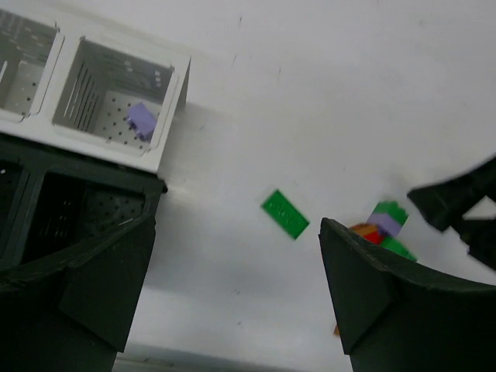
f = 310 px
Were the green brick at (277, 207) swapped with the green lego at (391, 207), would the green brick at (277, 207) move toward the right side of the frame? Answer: yes
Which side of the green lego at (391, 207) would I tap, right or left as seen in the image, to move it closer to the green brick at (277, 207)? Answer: right
